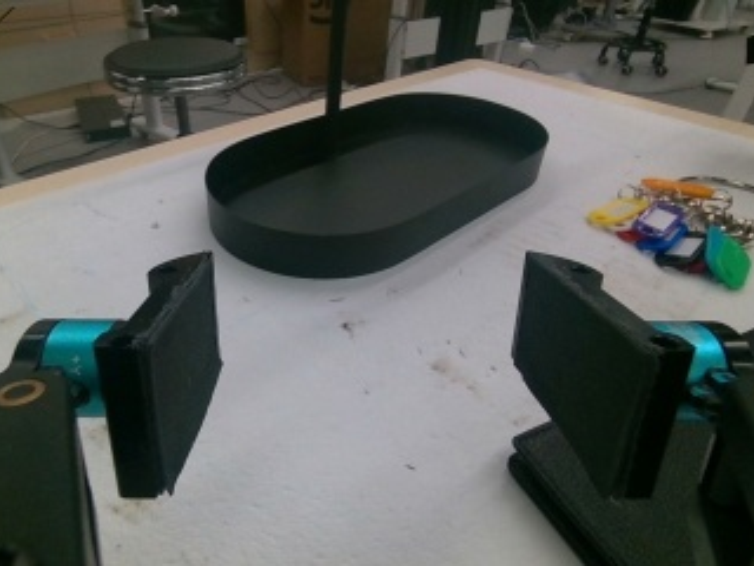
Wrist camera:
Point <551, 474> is 1.6 centimeters above the tabletop.
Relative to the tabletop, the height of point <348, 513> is 0.0 centimeters.
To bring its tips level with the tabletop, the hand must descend 10.4 centimeters.
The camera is 17.9 centimeters above the tabletop.
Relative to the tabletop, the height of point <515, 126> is 2.0 centimeters.
